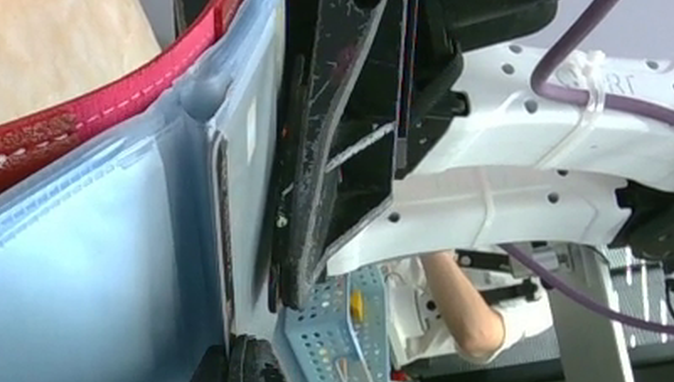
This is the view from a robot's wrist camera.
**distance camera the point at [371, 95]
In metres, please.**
about 0.218 metres

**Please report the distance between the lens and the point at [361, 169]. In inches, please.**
about 8.8 inches

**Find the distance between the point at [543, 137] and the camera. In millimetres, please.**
about 389 millimetres

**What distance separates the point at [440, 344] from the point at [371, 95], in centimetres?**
about 140.3 centimetres

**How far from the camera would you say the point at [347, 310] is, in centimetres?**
about 87.4 centimetres

